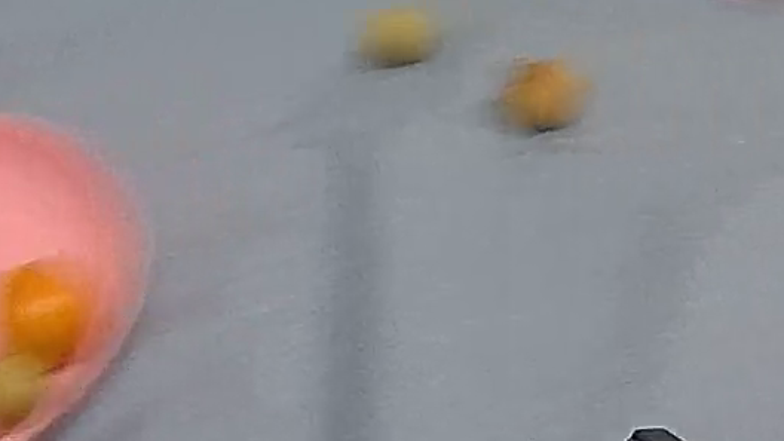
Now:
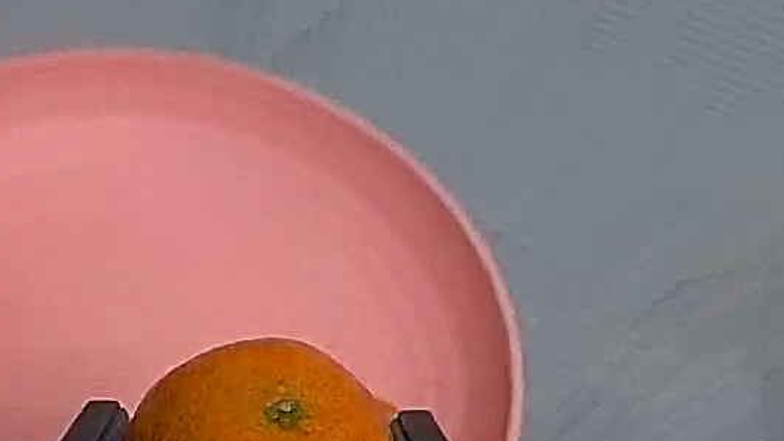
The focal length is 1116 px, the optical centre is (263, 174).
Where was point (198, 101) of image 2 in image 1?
out of view
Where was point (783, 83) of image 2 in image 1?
out of view
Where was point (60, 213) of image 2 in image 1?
out of view
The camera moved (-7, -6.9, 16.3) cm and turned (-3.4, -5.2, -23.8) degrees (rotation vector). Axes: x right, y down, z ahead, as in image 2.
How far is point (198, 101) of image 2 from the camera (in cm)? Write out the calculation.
Same point in image 1: out of view, so can't triangulate
Depth ≈ 32.7 cm
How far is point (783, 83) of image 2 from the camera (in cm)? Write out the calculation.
Same point in image 1: out of view, so can't triangulate
Depth ≈ 38.6 cm
